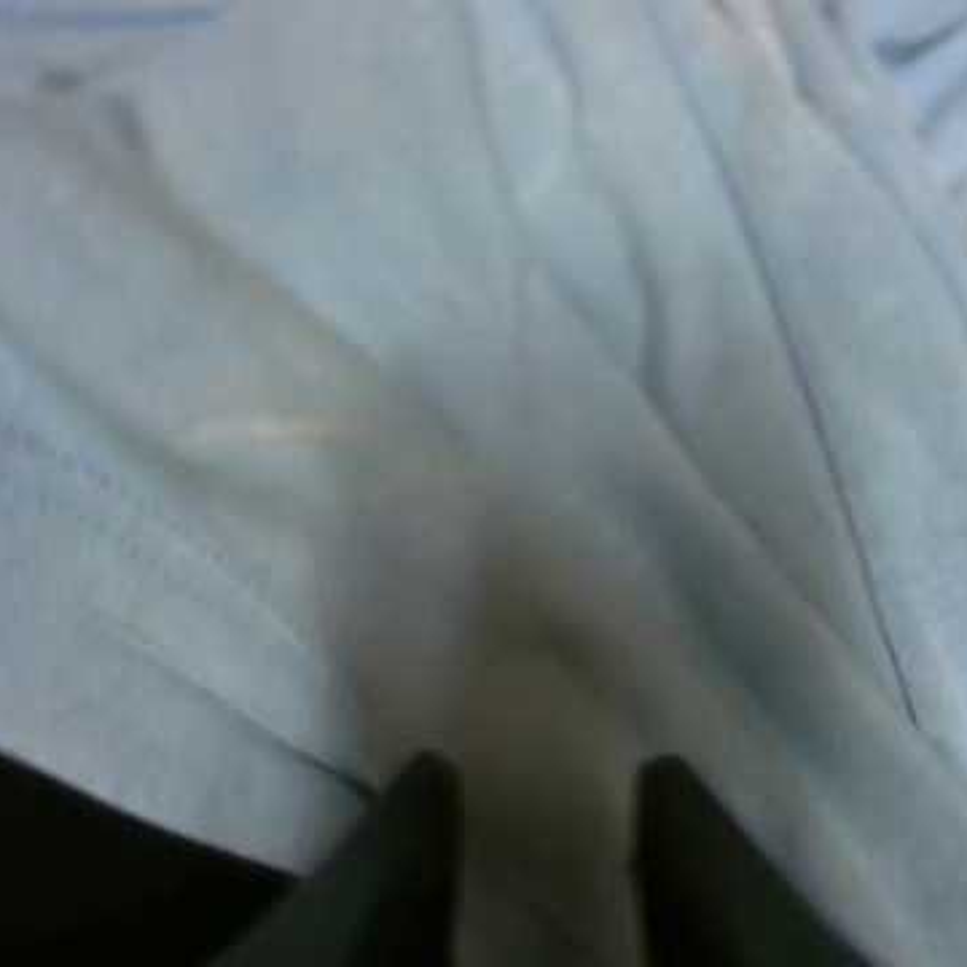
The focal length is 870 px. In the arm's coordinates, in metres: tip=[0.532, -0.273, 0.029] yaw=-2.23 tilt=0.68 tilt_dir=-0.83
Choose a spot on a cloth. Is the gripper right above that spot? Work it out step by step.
Cloth: at (355, 398)
Going straight down, the gripper lands at: (516, 777)
Offset right in the picture ≈ -0.025 m
Offset up in the picture ≈ 0.053 m
Picture right, in the arm's axes = (cos(yaw), sin(yaw)) = (cos(-2.23), sin(-2.23)) = (-0.612, -0.790)
Picture up, in the arm's axes = (-sin(yaw), cos(yaw)) = (0.790, -0.612)
Move = offset right · picture right + offset up · picture up = -0.025 · (-0.612, -0.790) + 0.053 · (0.790, -0.612) = (0.057, -0.013) m
New position = tip + move = (0.532, -0.273) + (0.057, -0.013) = (0.589, -0.286) m
Length of the move = √(0.057² + (-0.013)²) = 0.058 m
Lined up (within 0.02 m)? 0.058 ≥ 0.02, so no
